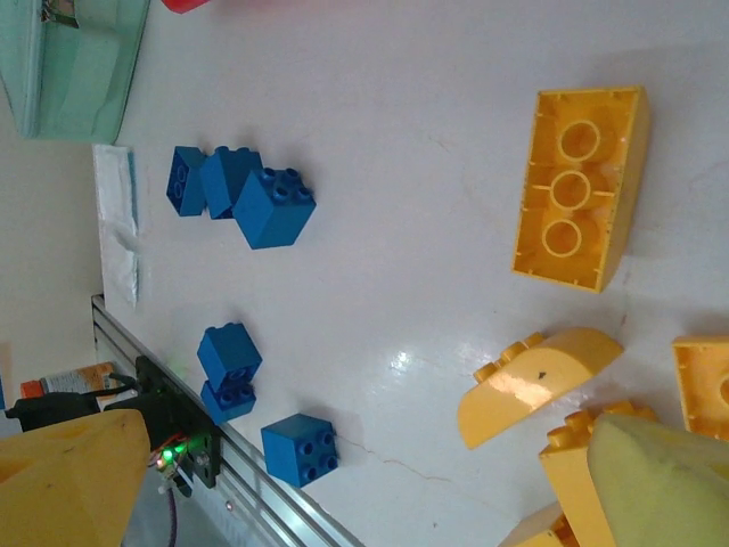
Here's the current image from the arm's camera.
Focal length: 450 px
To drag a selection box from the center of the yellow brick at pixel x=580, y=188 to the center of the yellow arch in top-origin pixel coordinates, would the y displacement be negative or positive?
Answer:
Positive
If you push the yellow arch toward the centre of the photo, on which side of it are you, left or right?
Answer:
Right
